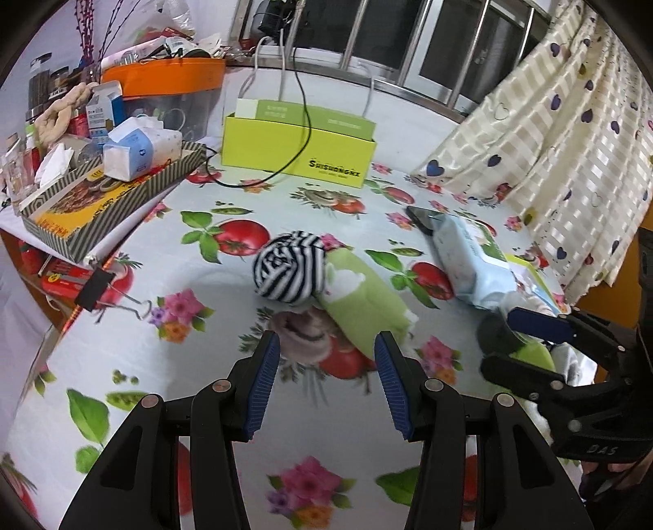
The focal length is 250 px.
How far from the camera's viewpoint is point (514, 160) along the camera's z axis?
466 mm

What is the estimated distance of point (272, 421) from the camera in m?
0.150

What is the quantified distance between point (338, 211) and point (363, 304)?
7.76 inches

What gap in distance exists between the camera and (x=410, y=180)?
58.5 centimetres

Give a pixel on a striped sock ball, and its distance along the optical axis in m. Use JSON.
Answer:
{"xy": [291, 269], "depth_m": 0.206}

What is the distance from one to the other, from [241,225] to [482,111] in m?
0.623

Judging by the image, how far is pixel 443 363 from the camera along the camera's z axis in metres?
0.217

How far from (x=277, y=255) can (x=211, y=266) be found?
0.250 ft

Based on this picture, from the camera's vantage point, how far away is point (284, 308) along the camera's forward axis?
222mm

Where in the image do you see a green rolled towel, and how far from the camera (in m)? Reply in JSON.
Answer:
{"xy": [363, 302], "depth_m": 0.212}

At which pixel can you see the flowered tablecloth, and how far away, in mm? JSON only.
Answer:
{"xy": [204, 356], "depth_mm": 170}

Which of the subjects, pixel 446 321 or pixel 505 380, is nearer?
pixel 505 380

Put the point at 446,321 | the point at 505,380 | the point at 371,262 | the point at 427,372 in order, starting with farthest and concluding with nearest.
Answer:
1. the point at 371,262
2. the point at 446,321
3. the point at 427,372
4. the point at 505,380

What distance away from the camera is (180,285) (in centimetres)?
21.0

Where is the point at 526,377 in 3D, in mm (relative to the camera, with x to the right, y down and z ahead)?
(106, 54, 91)

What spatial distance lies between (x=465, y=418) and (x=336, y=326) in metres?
0.163

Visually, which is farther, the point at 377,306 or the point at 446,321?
the point at 446,321

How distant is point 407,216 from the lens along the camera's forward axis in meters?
0.422

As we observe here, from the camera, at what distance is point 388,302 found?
21.2 cm

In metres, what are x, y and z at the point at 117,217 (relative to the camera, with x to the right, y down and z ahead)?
(-0.268, -0.073, 0.237)
